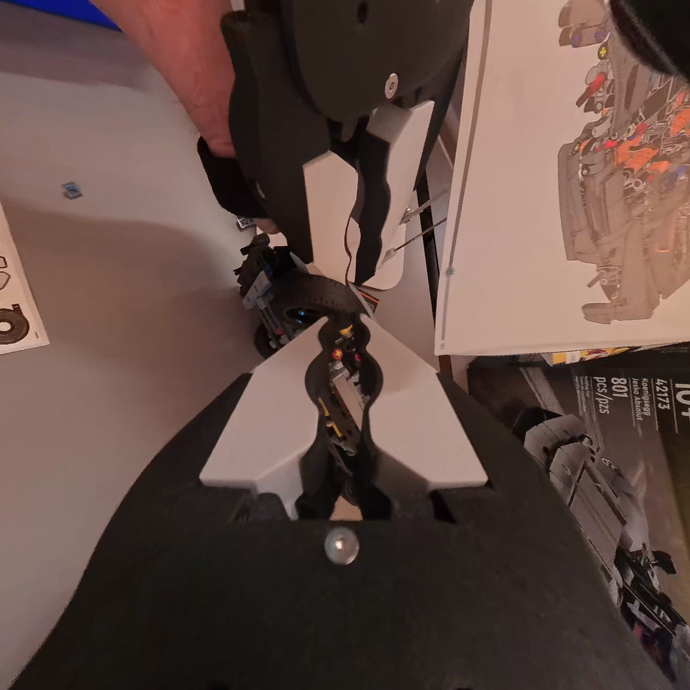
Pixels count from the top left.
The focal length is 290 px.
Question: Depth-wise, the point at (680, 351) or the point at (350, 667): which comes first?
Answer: point at (350, 667)

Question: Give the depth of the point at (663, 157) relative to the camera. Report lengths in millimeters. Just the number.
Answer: 143

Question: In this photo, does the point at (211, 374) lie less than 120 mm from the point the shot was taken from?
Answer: no

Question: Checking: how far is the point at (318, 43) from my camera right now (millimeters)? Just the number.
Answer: 66

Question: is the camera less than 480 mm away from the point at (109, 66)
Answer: yes

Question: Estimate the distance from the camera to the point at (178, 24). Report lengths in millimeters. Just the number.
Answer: 77

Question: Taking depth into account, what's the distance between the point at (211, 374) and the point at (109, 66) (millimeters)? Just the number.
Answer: 256

